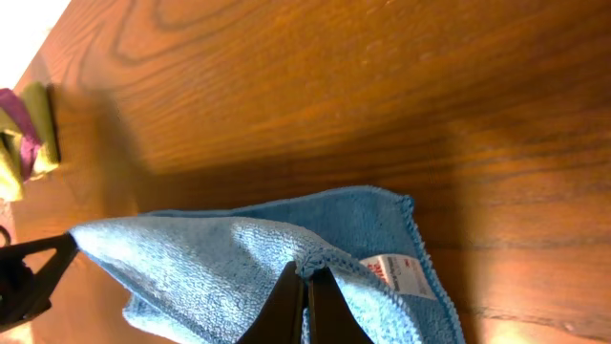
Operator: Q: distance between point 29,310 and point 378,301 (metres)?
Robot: 0.315
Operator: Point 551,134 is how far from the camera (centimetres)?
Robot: 11.4
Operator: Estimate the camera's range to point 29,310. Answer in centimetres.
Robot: 26.7
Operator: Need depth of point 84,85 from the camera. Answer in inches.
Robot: 15.0
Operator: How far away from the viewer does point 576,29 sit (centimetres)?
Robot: 10.7
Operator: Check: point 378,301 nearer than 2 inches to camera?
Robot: no
